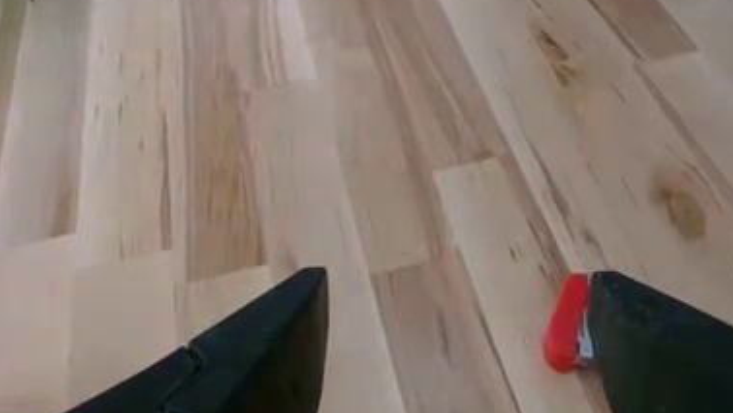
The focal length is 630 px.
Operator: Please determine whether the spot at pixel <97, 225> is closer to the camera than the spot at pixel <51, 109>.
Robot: yep
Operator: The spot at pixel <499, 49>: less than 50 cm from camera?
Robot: yep
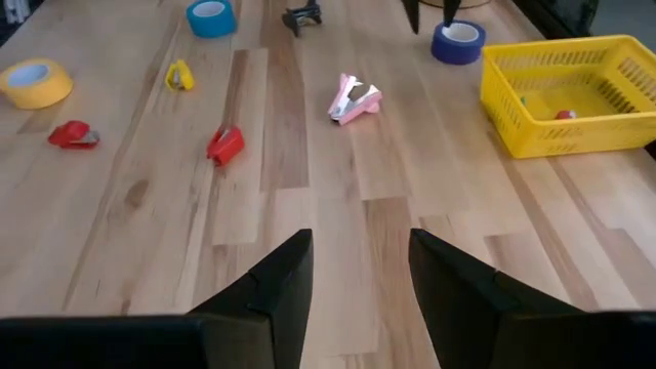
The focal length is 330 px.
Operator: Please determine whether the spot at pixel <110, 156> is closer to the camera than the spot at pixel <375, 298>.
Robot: nope
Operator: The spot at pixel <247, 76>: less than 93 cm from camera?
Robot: yep
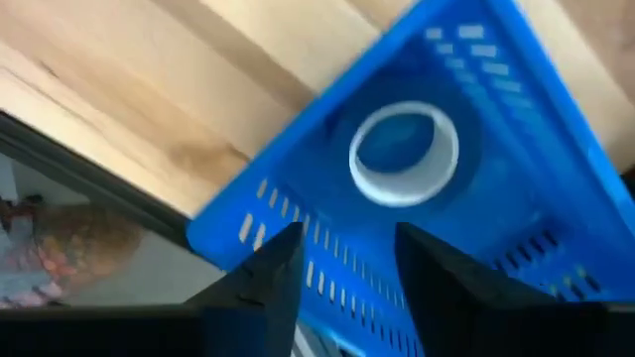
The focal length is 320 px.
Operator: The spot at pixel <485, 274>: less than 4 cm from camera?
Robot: nope
